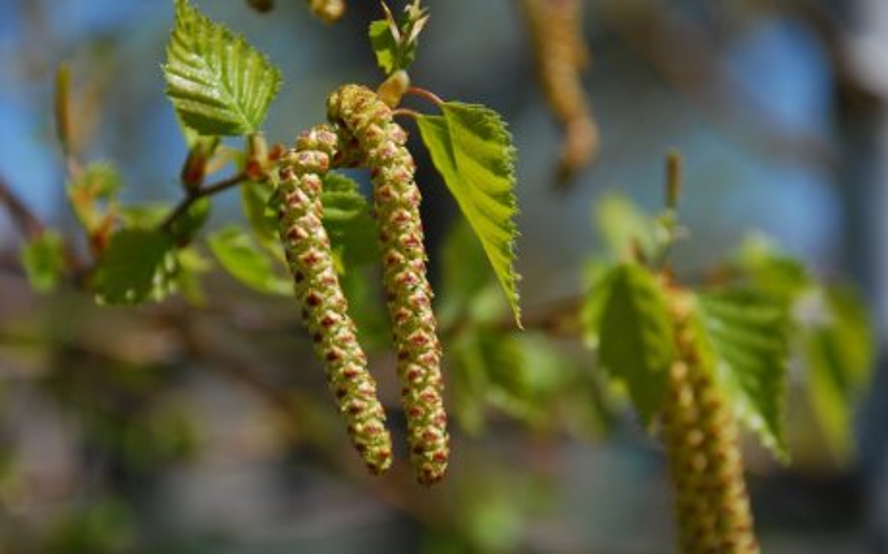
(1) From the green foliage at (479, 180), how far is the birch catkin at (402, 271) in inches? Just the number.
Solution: 0.8
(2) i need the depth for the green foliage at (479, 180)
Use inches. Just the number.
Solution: 9.3
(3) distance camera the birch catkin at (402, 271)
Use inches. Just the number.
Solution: 8.7
